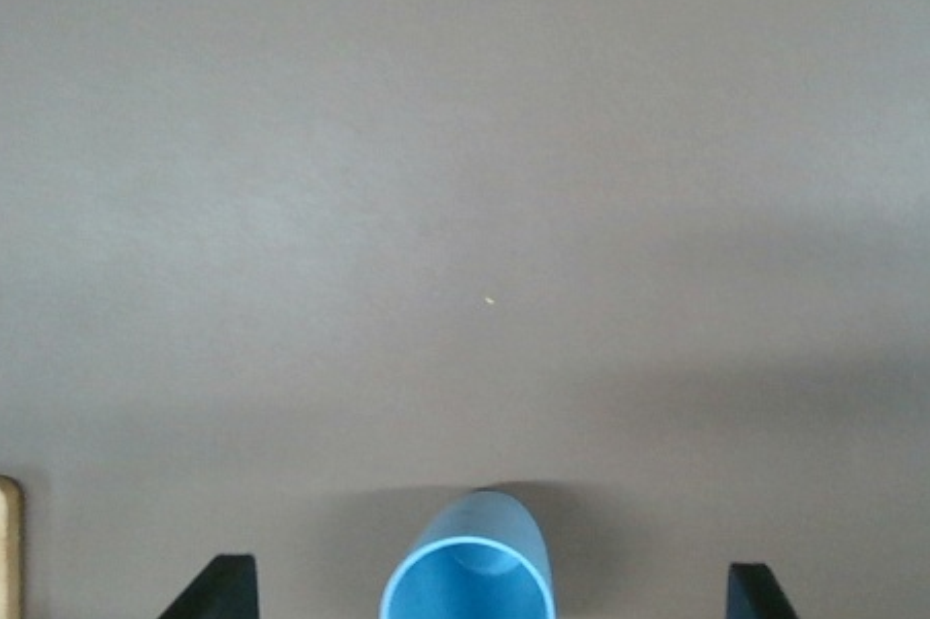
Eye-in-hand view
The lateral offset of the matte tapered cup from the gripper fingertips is 1.2 inches left.
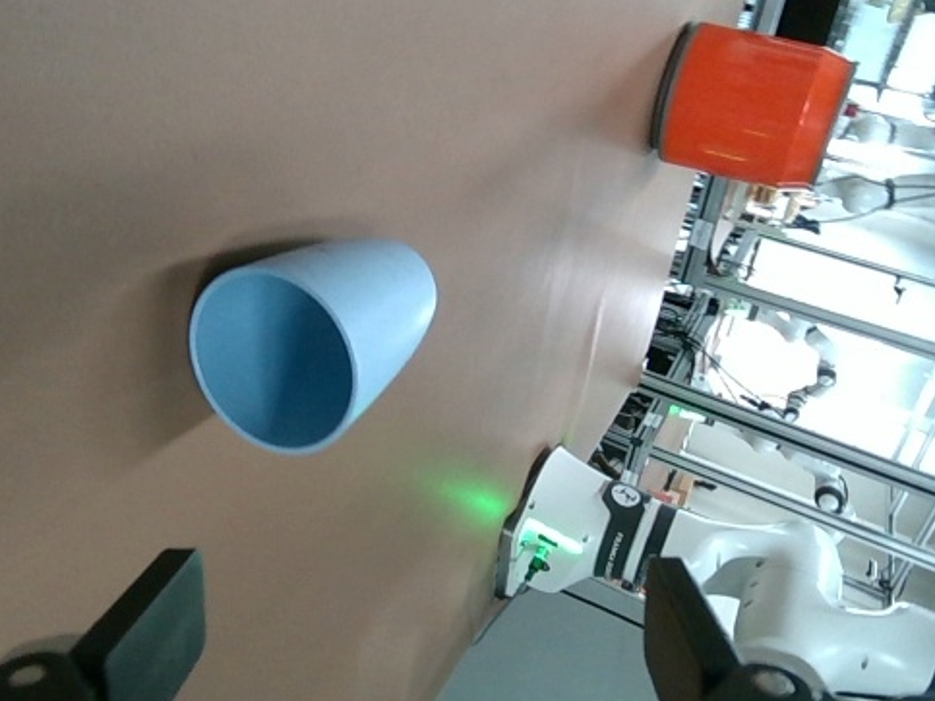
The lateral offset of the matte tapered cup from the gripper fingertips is 2.6 inches left.
